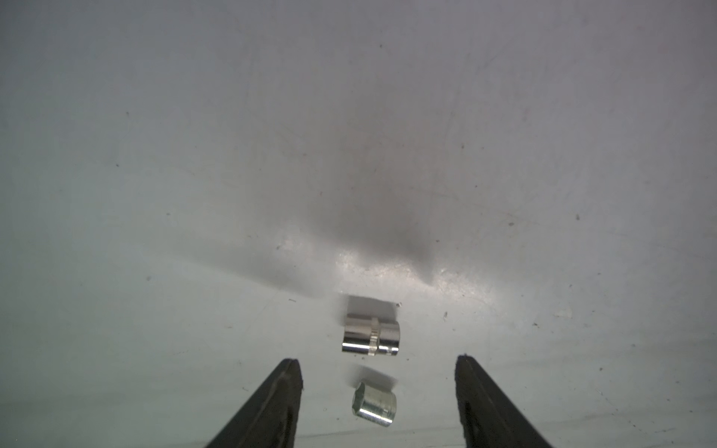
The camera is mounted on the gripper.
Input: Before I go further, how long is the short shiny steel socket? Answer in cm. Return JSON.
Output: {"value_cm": 2.4}
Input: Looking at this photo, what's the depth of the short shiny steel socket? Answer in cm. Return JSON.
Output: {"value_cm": 13.4}
